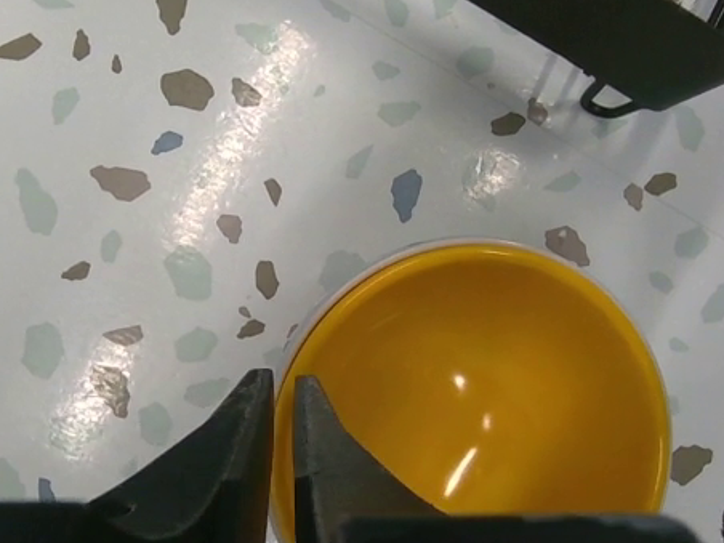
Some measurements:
Please determine whether the spot at [434, 210] is closer to the camera than the spot at [571, 321]. (yes/no)
No.

Depth of the spot at [631, 349] from the viewer, in centimetres? Digits only.
16.9

Camera distance of the spot at [559, 231], in centimetres? Digits only.
24.7

Give me the range from the camera to the spot at [465, 197]. Answer in centimetres. Digits only.
24.0

Depth of the spot at [92, 346] from the viewer, in centimetres? Digits only.
21.6

